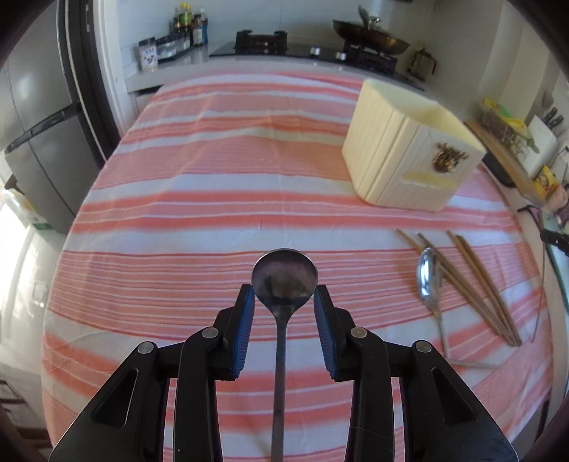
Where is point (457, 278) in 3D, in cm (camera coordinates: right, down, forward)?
(22.0, 5.4, 20.8)

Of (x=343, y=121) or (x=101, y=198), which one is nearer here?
(x=101, y=198)

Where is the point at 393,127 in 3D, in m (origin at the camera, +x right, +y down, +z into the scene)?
(0.109, -0.106, 0.177)

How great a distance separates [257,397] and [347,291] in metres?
0.123

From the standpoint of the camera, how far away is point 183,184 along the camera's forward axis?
0.794 feet

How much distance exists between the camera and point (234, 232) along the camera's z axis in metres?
0.215

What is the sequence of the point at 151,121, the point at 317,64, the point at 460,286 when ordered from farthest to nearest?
the point at 317,64, the point at 151,121, the point at 460,286

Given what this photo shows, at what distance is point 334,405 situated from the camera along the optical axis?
0.446 ft

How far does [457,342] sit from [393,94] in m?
0.326

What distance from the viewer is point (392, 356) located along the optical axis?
65 mm

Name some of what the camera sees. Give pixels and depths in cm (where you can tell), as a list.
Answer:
- cream ribbed utensil holder [408,156]: 19.0 cm
- striped cloth [213,213]: 22.5 cm
- steel spoon [284,273]: 12.2 cm
- grey fridge [36,141]

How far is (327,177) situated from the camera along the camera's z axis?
10.77 inches

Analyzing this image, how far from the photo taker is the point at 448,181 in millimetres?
214

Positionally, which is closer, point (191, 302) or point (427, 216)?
point (191, 302)

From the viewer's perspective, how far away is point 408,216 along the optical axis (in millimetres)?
254

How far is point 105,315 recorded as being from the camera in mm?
151

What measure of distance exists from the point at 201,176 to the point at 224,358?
0.763ft

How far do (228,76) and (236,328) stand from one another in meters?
0.574
